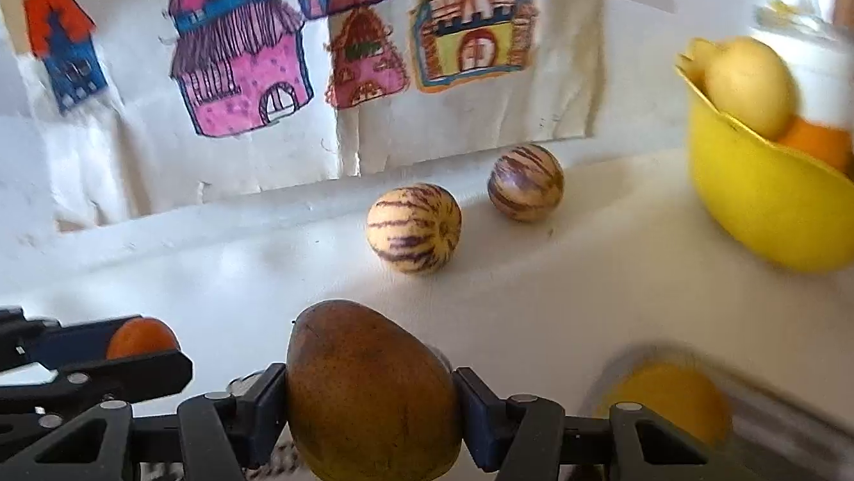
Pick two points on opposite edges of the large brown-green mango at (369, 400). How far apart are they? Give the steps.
Physical size ≈ 4.5 cm
Edges: (287, 405), (458, 396)
Apparent size = √((458 − 287)² + (405 − 396)²) = 171 px
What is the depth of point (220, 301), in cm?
27.6
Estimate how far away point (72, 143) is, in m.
0.241
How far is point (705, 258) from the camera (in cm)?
25.7
